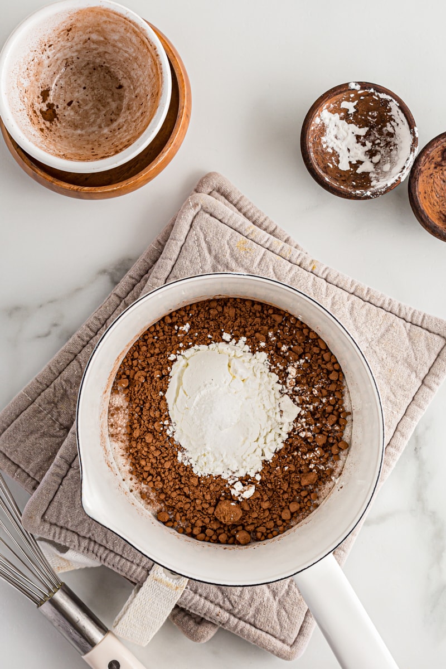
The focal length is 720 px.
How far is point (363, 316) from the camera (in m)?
0.425
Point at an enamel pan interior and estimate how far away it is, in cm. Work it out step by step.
Position in the image: (181, 546)
Edges: (87, 364), (358, 519)
Size in the image = √((358 - 87)² + (519 - 364)²) = 312 px
Actual size ≈ 15.9 cm
Distance from the camera = focal length × actual size / size in the image = 720 × 15.9 / 312 = 36.7 cm
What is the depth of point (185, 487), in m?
0.391
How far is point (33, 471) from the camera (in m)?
0.420
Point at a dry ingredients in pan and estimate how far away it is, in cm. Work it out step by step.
Position in the image: (239, 404)
Edges: (201, 301), (257, 538)
Size in the image = √((257 - 201)² + (538 - 301)²) = 244 px
Actual size ≈ 13.2 cm
Distance from the camera = focal length × actual size / size in the image = 720 × 13.2 / 244 = 39.0 cm
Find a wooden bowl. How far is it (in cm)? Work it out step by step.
Position in the image: (359, 140)
Edges: (335, 194), (382, 87)
Size in the image = √((382 - 335)² + (194 - 87)²) = 117 px
Actual size ≈ 7.1 cm
Distance from the camera = focal length × actual size / size in the image = 720 × 7.1 / 117 = 43.7 cm
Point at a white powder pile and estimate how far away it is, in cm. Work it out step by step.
Position in the image: (227, 411)
Edges: (208, 344), (250, 494)
Size in the image = √((250 - 208)² + (494 - 344)²) = 156 px
Actual size ≈ 8.4 cm
Distance from the camera = focal length × actual size / size in the image = 720 × 8.4 / 156 = 38.8 cm
